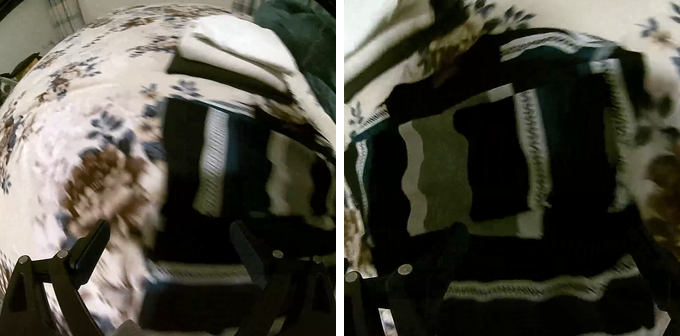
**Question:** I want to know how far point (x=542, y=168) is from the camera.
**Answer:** Along the camera's viewing axis, point (x=542, y=168) is 15.6 centimeters out.

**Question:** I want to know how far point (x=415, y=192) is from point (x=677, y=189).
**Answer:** The distance separating point (x=415, y=192) and point (x=677, y=189) is roughly 22.8 centimeters.

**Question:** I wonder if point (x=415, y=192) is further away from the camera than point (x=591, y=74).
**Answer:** Yep

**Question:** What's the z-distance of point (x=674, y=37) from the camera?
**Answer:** Seen from the camera, point (x=674, y=37) lies at a depth of 12.3 centimeters.

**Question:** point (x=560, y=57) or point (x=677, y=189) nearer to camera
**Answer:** Between point (x=560, y=57) and point (x=677, y=189), the one closer to the camera is point (x=677, y=189).

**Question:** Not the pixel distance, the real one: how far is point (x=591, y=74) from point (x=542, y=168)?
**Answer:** The straight-line distance between point (x=591, y=74) and point (x=542, y=168) is 8.3 centimeters.

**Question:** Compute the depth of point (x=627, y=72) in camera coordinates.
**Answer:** In this image, the depth of point (x=627, y=72) is roughly 13.7 centimeters.

